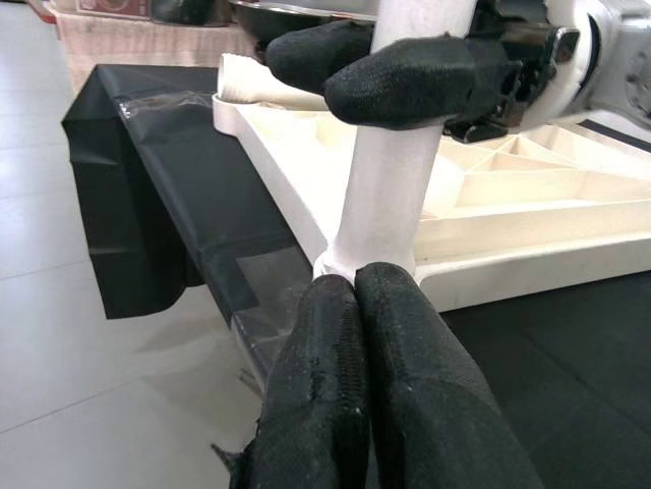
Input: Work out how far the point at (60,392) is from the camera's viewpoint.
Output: 0.833 m
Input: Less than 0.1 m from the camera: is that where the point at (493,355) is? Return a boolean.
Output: false
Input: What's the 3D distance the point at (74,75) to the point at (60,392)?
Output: 0.747 m
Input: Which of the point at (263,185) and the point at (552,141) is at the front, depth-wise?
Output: the point at (263,185)
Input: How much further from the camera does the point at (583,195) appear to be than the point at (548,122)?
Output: 0.199 m
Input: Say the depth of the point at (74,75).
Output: 1.010 m
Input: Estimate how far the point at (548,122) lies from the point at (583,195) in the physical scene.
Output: 0.242 m
